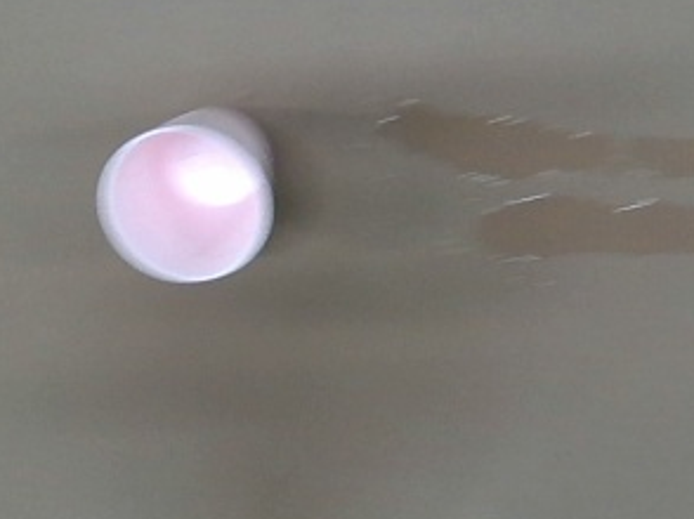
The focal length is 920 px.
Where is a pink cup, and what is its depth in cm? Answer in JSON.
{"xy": [185, 189], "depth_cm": 49.6}
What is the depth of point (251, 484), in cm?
58.8
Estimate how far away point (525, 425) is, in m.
0.567
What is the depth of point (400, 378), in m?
0.555
